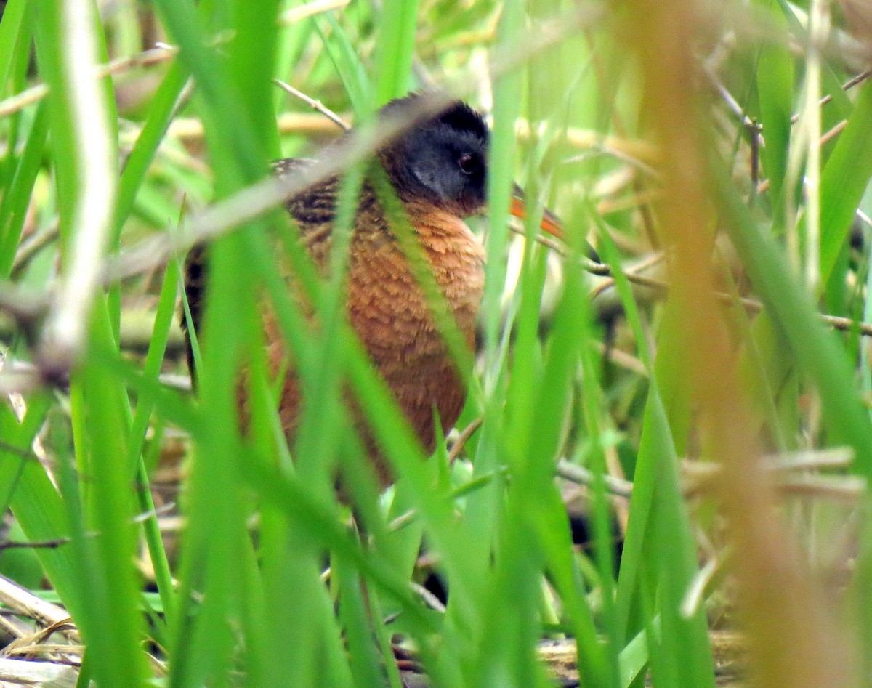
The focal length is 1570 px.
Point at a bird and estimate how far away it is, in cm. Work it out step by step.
Pixel: (387, 274)
Edges: (380, 479), (450, 103)
Span in the image = sqrt((450 - 380)^2 + (479 - 103)^2) = 382 px
Real span: about 11.5 cm
Distance = focal length * real span / span in the image = 1570 * 11.5 / 382 = 47.3 cm
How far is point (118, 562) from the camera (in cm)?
28.7
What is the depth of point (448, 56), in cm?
66.1
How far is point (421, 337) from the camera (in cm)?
45.1
